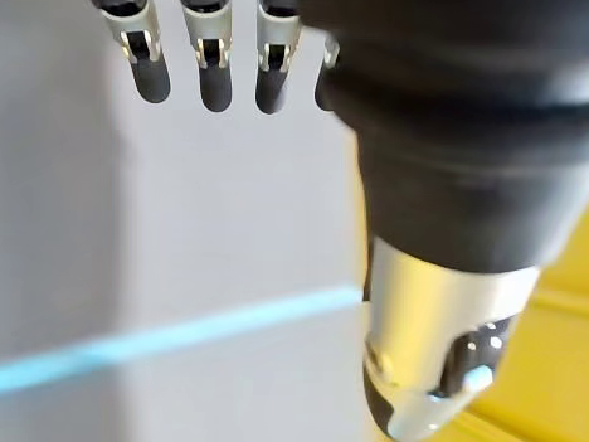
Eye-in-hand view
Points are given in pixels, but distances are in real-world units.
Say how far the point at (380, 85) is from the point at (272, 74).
115 millimetres.
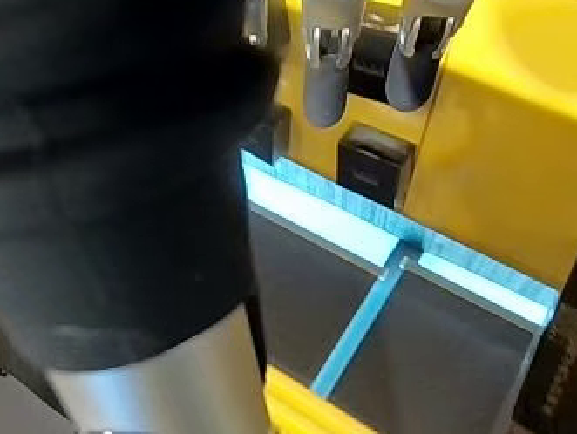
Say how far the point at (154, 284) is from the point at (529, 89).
537 millimetres.
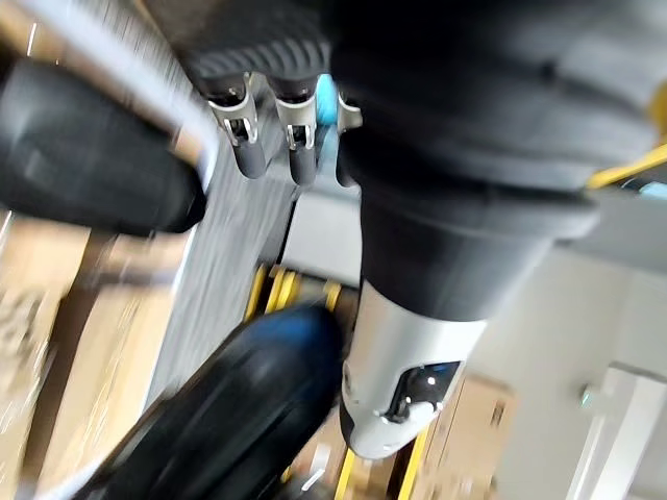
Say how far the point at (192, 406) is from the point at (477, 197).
158 millimetres.
